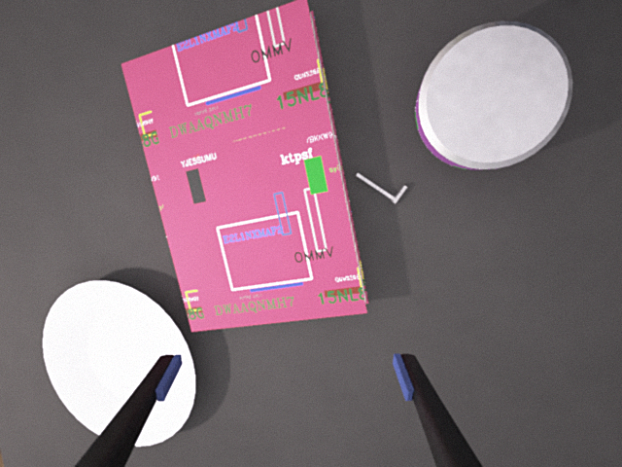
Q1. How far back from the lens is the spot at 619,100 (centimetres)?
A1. It's roughly 21.4 cm from the lens.

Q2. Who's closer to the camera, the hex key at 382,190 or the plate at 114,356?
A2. It looks like the hex key is nearer.

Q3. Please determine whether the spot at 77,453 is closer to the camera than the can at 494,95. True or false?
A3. false

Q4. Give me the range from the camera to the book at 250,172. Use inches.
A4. I'd estimate 10.1 in.

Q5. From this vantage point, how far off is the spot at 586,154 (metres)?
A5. I'd estimate 0.223 m.

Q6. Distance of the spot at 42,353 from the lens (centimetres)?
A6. 36.8 cm from the camera.

